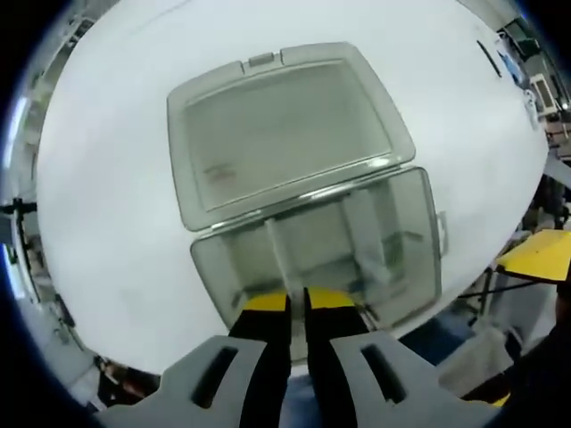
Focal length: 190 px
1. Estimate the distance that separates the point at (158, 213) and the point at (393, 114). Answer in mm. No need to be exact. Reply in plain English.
roughly 215 millimeters
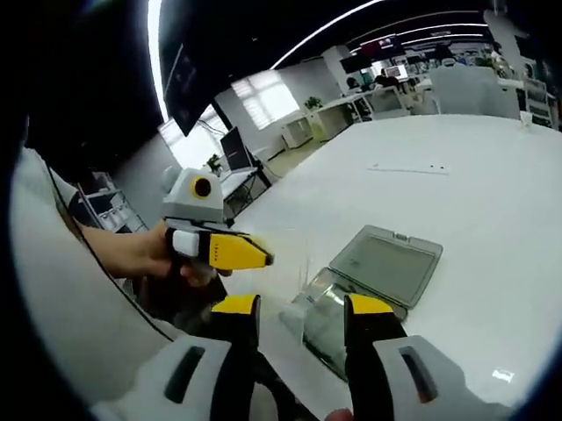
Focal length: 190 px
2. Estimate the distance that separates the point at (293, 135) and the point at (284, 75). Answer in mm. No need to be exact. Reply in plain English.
roughly 1965 millimeters
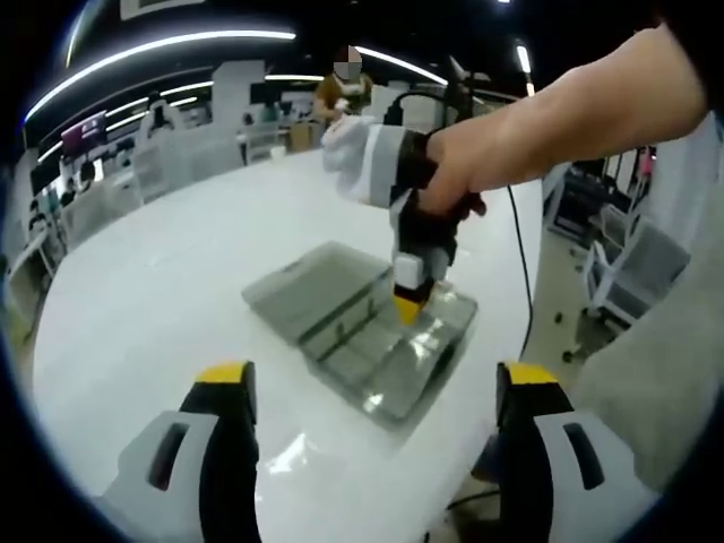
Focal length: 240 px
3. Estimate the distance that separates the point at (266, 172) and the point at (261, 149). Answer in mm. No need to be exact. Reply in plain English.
roughly 2155 millimeters
